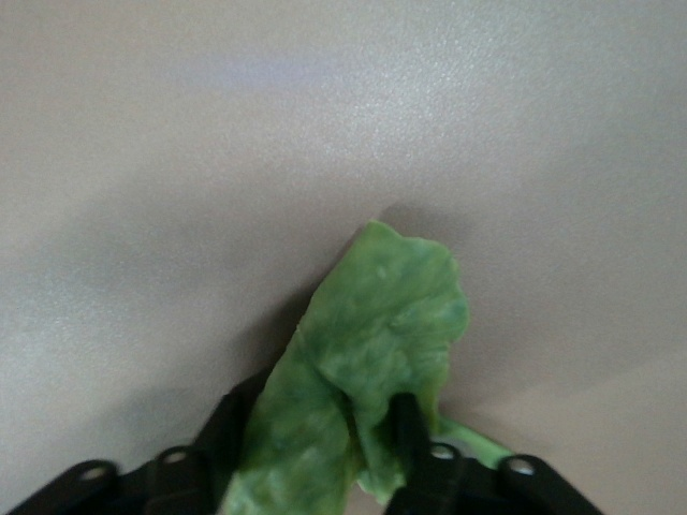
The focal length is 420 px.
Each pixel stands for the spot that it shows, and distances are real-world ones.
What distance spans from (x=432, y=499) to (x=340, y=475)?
0.050m

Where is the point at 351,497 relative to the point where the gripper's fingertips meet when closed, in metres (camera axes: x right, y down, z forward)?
(0.013, 0.035, 0.000)

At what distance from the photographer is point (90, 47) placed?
0.432 ft

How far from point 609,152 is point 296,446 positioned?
0.464 ft

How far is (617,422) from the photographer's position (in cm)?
16.0

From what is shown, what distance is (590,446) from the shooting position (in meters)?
0.162

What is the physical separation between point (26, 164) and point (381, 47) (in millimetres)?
124

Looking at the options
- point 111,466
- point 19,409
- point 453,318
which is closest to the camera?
point 111,466

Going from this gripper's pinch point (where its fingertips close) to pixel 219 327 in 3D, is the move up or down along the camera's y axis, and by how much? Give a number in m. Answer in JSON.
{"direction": "up", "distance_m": 0.035}

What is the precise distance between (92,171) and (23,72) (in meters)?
0.036

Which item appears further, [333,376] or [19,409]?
[19,409]

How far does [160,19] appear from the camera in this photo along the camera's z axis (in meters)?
0.130

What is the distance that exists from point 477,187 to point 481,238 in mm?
18

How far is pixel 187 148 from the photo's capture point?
13.8 cm

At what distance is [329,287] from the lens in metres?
0.130

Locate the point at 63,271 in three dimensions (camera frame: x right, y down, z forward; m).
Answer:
(-0.100, 0.005, 0.146)

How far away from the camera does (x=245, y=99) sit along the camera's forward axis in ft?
0.444

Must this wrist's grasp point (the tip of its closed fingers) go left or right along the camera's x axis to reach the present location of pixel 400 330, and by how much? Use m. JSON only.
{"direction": "right", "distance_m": 0.028}

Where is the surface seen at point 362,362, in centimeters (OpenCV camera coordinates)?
(0.5, 3.2, 12.9)

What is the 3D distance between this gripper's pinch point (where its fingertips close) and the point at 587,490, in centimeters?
11.4

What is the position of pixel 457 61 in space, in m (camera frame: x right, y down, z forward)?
(0.036, -0.064, 0.134)

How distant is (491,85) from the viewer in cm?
13.6

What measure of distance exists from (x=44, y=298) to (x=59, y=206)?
0.034 meters

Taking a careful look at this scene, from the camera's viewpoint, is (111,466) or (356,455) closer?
(111,466)

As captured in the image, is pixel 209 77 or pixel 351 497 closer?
pixel 209 77

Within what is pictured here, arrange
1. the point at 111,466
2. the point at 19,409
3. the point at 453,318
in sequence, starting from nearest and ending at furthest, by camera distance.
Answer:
the point at 111,466, the point at 453,318, the point at 19,409

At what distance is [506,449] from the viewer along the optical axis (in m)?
0.160
